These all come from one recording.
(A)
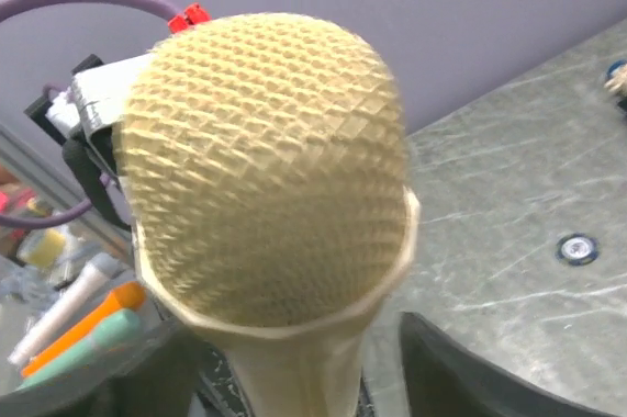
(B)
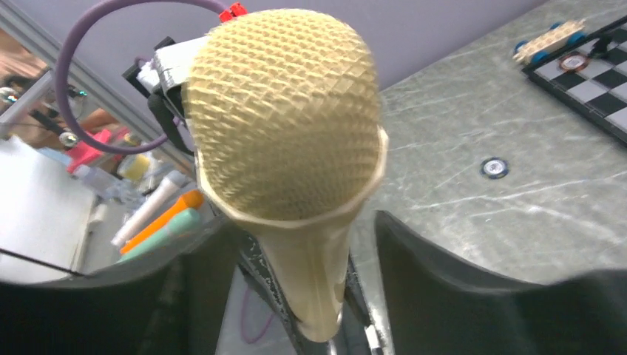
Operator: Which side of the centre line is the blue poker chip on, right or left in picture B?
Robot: Right
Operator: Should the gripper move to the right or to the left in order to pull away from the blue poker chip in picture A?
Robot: Left
